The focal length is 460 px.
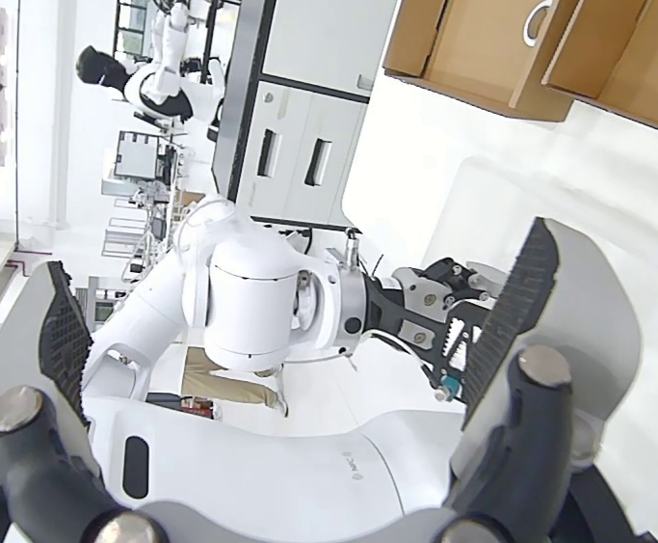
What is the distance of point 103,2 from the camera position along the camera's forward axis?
473.0 centimetres

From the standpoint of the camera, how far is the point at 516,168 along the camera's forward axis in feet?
1.753

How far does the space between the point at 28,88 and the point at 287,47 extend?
5417 millimetres

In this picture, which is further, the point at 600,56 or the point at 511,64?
the point at 511,64

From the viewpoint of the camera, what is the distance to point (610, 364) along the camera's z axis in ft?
0.270

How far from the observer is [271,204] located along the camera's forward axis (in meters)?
1.100

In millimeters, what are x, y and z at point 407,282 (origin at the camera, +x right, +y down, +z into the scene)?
(65, 10, 415)

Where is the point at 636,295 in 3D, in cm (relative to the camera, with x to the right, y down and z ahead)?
(26.1, 2.2, 40.1)

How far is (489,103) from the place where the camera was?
0.528 meters

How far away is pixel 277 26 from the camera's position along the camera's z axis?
36.67 inches

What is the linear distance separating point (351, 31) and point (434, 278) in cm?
80.9

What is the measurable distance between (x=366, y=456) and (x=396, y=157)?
0.482 m

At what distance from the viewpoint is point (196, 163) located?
3.929 metres

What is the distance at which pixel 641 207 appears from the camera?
400mm

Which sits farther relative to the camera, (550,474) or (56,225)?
(56,225)

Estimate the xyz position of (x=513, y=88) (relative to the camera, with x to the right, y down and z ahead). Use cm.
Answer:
(21.5, -21.7, 54.2)

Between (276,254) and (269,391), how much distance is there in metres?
3.542

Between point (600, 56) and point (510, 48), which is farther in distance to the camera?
point (510, 48)

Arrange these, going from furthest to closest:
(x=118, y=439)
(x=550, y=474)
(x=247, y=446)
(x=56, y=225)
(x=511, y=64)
1. (x=56, y=225)
2. (x=511, y=64)
3. (x=247, y=446)
4. (x=118, y=439)
5. (x=550, y=474)

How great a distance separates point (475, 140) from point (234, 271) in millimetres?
398

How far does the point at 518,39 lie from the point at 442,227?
0.845 feet

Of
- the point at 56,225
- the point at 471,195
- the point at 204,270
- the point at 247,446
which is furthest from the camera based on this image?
the point at 56,225

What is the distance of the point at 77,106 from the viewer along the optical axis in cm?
499.5
